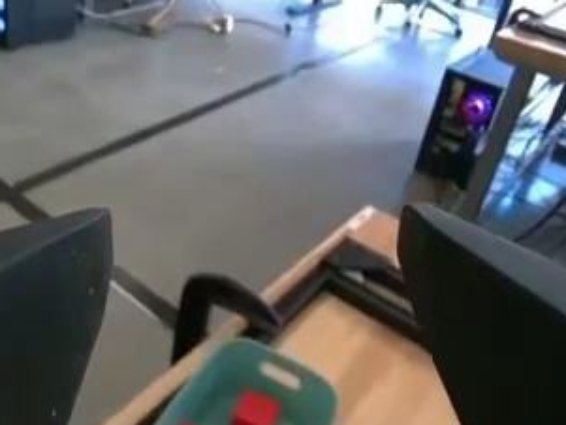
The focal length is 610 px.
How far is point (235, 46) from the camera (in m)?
3.815
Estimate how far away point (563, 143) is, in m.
2.464
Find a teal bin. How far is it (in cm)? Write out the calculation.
Pixel: (243, 365)
Endpoints: (173, 399), (335, 399)
Span in the image = 335 - 173 = 162 px
Actual span: about 12.7 cm
Depth = focal length * actual span / span in the image = 610 * 12.7 / 162 = 47.8 cm
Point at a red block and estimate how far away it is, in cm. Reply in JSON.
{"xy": [256, 414], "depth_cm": 47.4}
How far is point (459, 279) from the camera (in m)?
0.086
